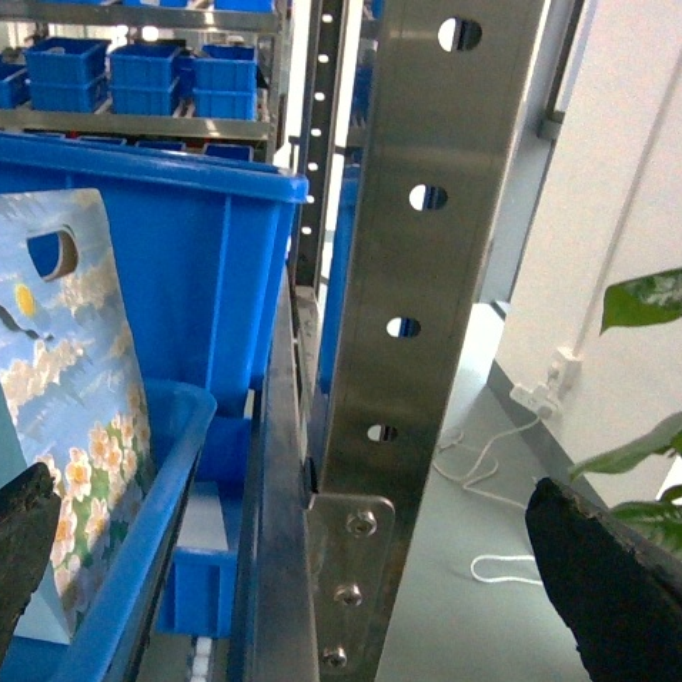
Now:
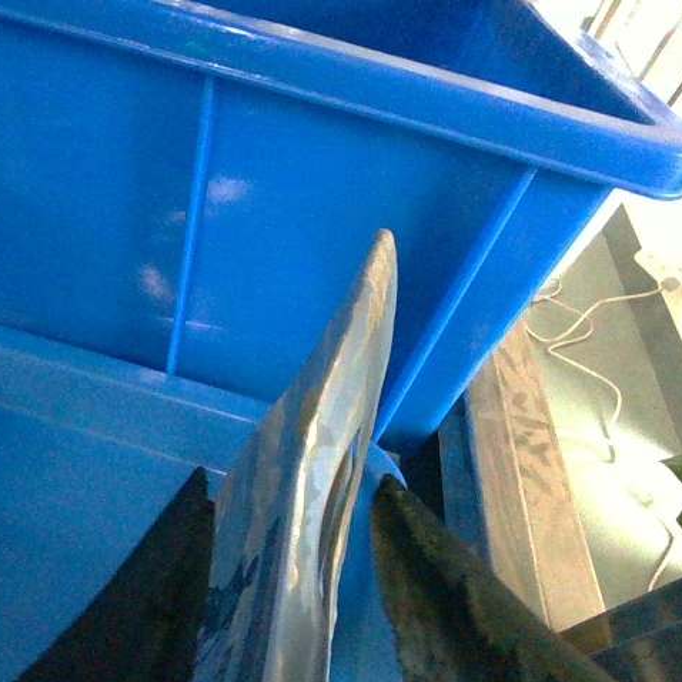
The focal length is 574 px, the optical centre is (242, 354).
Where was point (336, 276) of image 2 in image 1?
[155, 282]
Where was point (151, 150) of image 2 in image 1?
hidden
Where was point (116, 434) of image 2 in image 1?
hidden
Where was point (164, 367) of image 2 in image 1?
hidden
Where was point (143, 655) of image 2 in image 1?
on the gripper
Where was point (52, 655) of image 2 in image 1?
on the gripper
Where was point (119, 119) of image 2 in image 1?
hidden
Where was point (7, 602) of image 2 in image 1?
out of view
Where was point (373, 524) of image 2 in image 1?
on the gripper
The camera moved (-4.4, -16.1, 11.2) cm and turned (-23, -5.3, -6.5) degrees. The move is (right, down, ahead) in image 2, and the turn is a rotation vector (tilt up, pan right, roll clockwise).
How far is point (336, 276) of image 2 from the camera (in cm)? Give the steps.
Same point in image 1: (155, 282)
Lens distortion: small
With the camera's turn undone = (155, 282) rotated by (23, 5.3, 6.5) degrees = (225, 15)
Parallax in y = 15 − 276 = -261 px
Pixels from centre = 15 − 354 = -339 px
Depth = (focal length × move down − pixels from centre × move ahead) / parallax = (574 × (-16.1) − (-339) × 11.2) / (-261) = (-9241.4 − (-3796.8)) / (-261) = -5444.6 / (-261) = 20.9 cm
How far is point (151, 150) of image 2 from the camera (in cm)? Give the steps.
Same point in image 1: hidden, so can't triangulate
Depth ≈ 18.9 cm
